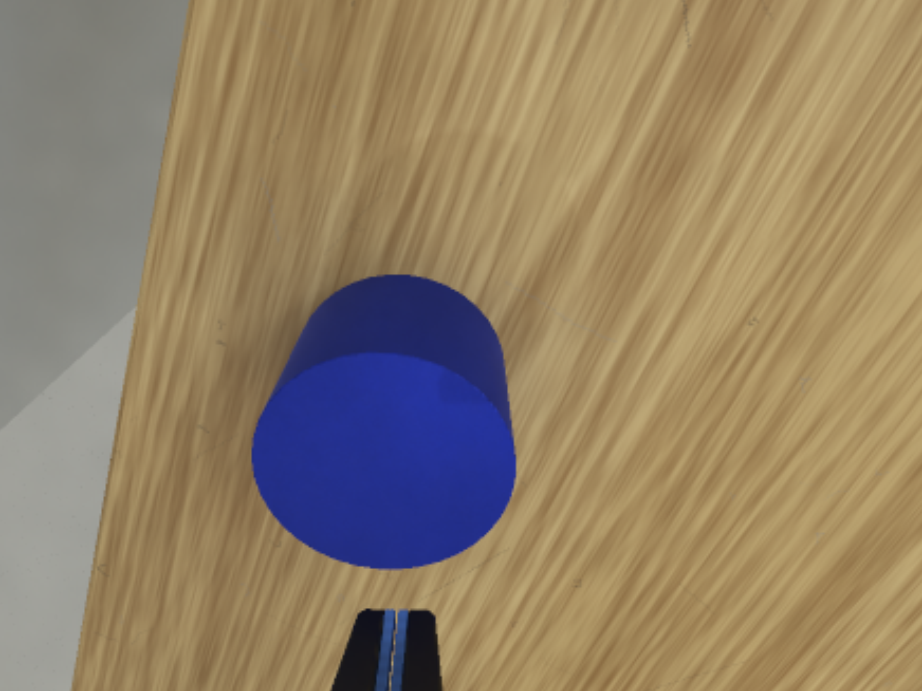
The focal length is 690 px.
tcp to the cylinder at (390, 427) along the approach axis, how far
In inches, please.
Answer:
Something like 1.4 in.
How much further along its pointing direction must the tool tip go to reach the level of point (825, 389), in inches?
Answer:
Around 3.3 in to go.
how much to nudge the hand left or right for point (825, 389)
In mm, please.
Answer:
Approximately 120 mm to the right.
